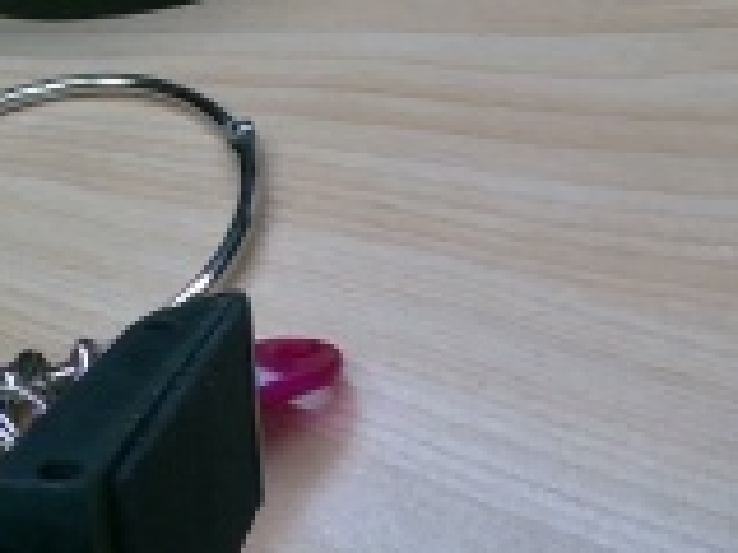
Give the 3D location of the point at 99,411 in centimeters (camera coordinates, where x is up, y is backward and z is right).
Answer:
(-1.0, -7.7, -2.0)

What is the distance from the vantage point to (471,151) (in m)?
0.194

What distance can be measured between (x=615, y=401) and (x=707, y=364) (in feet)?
0.053

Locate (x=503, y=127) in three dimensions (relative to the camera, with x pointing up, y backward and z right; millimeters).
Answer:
(29, -198, 27)

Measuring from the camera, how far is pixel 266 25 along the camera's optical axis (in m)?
0.234

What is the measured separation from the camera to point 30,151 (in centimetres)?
21.5

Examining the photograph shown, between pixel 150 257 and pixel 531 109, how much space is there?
0.257 ft

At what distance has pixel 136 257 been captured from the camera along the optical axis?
18.8cm

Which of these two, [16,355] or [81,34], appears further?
[81,34]

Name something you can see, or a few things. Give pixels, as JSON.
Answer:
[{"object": "large steel key ring", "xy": [34, 206]}]

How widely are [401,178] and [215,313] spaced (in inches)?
4.08

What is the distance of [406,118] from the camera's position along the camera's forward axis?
0.671 ft

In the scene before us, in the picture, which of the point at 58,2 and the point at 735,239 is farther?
the point at 58,2

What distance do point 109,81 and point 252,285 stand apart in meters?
0.071

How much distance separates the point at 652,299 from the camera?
0.532ft

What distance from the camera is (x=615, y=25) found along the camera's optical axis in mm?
216

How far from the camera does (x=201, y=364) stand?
0.279 ft

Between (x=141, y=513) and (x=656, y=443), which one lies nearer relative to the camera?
(x=141, y=513)
